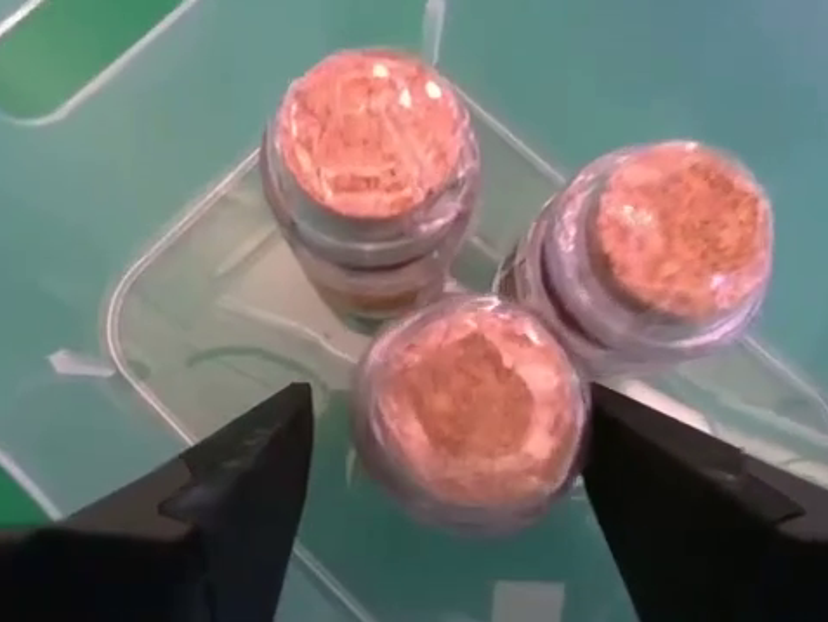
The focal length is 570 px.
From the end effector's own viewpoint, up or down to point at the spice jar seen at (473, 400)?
Up.
